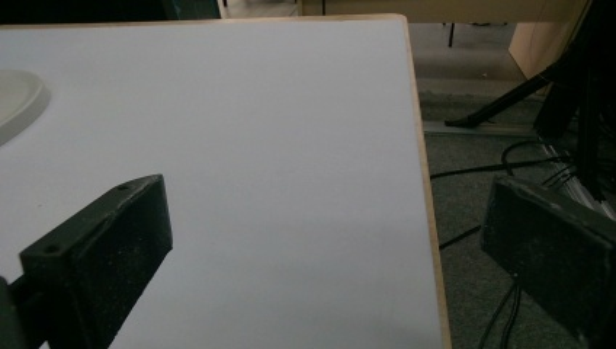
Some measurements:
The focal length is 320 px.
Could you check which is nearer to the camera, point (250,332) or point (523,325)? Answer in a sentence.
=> Point (250,332) is nearer the lens.
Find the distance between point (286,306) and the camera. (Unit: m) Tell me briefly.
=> Close to 0.132 metres.
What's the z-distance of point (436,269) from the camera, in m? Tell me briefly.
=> Depth: 0.138 metres.
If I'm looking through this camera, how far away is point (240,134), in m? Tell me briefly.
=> Approximately 0.226 metres.
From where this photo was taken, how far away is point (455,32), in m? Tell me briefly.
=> About 2.038 metres.
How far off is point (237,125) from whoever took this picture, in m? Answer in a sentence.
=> It's 0.235 metres away.
